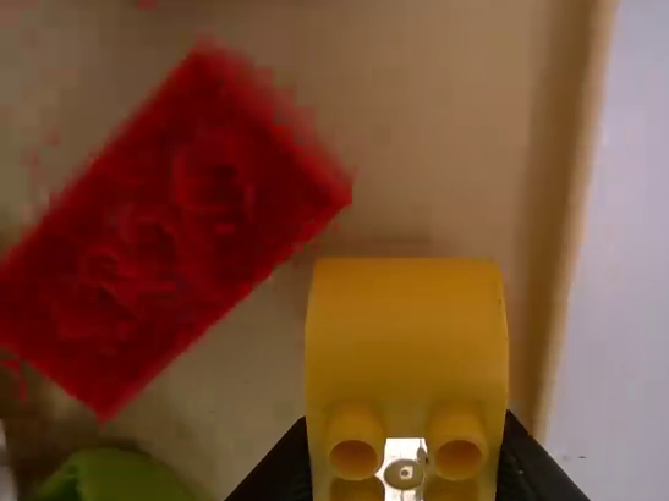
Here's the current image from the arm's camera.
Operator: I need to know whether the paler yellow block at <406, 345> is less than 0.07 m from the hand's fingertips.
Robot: yes
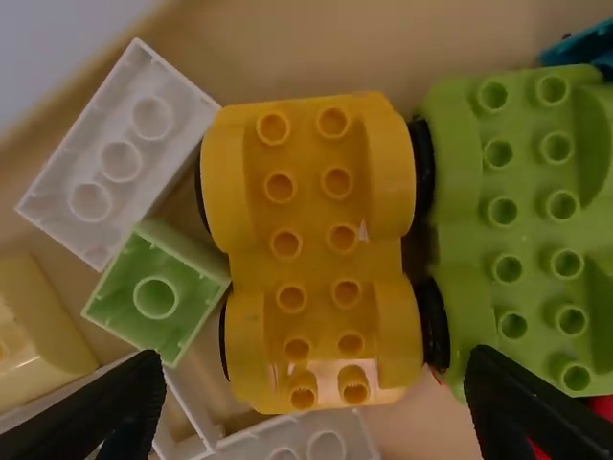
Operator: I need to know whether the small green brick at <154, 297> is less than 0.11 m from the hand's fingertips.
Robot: yes
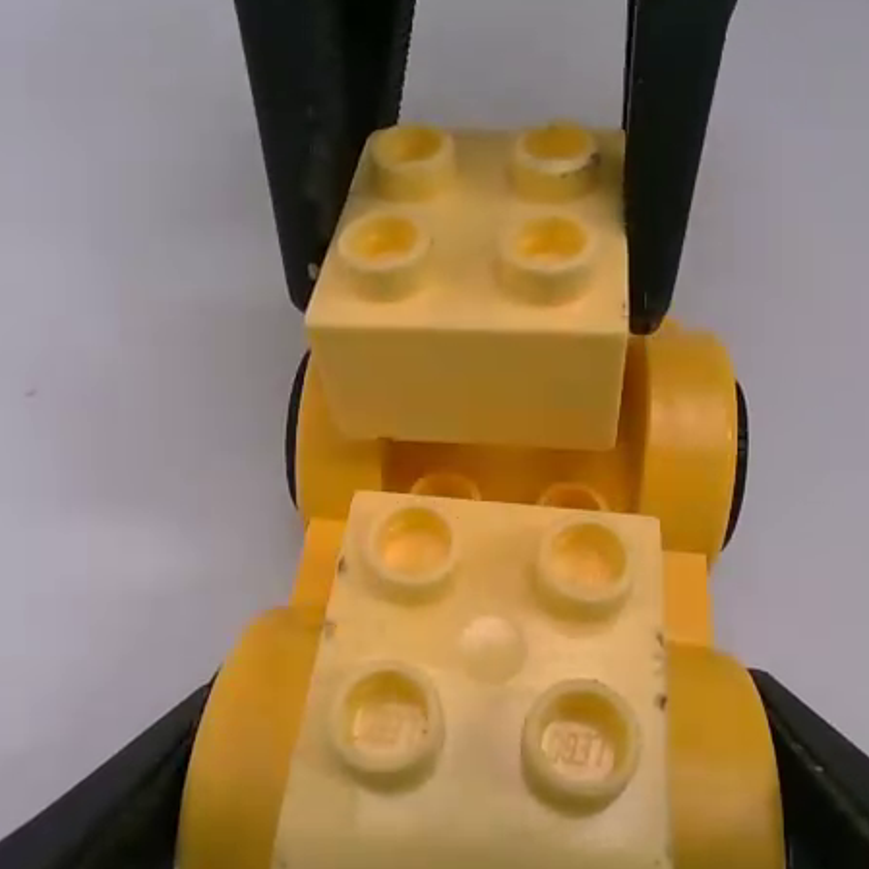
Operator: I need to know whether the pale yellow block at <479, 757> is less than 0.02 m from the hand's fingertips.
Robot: no
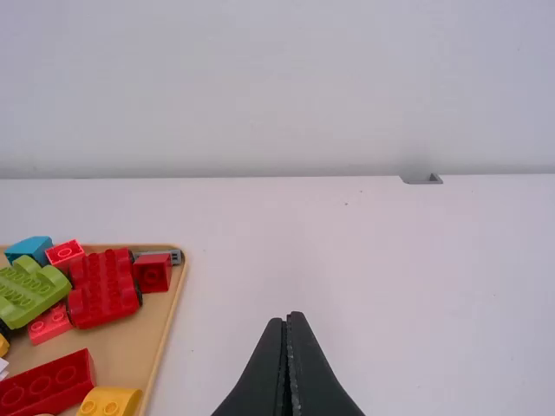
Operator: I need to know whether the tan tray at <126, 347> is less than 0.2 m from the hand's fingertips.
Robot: no
